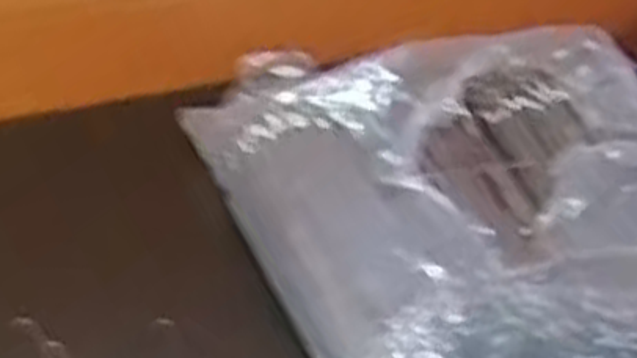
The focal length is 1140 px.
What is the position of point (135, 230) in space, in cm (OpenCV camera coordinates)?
(-9.6, 2.7, 60.0)

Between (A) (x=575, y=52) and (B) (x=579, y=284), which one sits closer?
(B) (x=579, y=284)

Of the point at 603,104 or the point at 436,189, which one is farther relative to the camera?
the point at 603,104

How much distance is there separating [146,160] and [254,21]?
63.1cm

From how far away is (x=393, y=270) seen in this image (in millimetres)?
461

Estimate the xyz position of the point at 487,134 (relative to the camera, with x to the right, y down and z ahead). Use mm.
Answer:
(81, -21, 555)

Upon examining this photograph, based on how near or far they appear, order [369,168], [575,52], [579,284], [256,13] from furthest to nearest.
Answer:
[256,13]
[575,52]
[369,168]
[579,284]

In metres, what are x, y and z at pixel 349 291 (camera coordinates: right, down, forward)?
(0.013, 0.046, 0.469)

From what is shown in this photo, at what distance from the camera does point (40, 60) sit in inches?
46.63

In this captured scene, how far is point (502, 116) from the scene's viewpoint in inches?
22.23

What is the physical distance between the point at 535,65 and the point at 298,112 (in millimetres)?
118

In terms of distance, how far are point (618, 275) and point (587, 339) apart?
3.0cm

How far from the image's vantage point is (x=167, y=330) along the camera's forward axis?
19.30 inches

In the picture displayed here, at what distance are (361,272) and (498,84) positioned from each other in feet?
0.47

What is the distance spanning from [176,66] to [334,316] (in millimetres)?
847

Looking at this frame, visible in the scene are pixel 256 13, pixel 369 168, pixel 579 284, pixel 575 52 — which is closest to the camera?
pixel 579 284

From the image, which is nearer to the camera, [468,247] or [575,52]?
[468,247]

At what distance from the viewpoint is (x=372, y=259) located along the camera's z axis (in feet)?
1.54

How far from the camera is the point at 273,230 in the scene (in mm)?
514

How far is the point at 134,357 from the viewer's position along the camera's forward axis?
0.48 metres

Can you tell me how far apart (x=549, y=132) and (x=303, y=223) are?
0.14 m

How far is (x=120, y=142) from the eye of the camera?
0.61 m

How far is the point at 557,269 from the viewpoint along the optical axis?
1.494 ft
